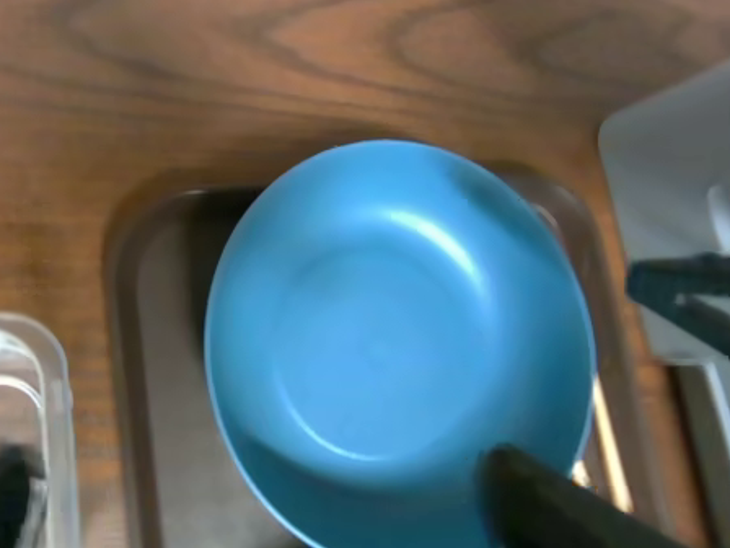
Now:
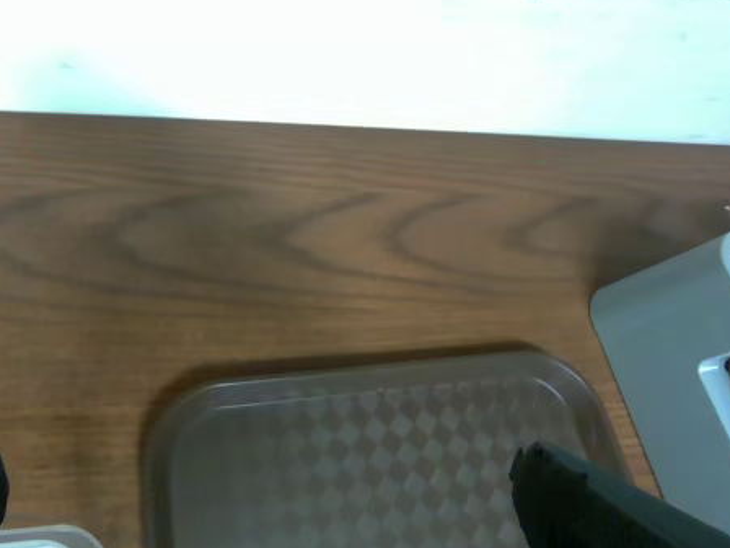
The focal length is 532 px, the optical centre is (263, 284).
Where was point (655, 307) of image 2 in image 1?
[674, 126]
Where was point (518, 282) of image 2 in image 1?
[526, 101]
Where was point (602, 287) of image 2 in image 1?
[612, 113]
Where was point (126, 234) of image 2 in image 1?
[78, 17]
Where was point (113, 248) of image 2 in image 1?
[63, 34]
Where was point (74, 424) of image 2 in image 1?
[27, 233]
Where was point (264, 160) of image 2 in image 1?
out of view
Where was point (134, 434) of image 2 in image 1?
[97, 245]
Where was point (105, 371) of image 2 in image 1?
[60, 175]
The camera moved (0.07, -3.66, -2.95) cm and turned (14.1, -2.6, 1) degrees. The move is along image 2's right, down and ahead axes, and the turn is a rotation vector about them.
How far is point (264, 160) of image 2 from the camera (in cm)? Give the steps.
In image 1: out of view, so can't triangulate
Depth by eye: about 39.9 cm
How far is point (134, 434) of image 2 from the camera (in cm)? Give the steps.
In image 1: (97, 245)
Lens distortion: small
With the camera's turn undone = (97, 245) rotated by (-14.1, 2.6, -1) degrees = (122, 379)
Disparity in y = 379 - 434 = -55 px
Pixels from centre = 379 - 284 = 95 px
Depth = (focal length * move down - pixels from centre * move ahead) / disparity = (532 * (-3.66) - 95 * (-2.95)) / (-55) = (-1947.12 - (-280.25)) / (-55) = -1666.87 / (-55) = 30.3 cm
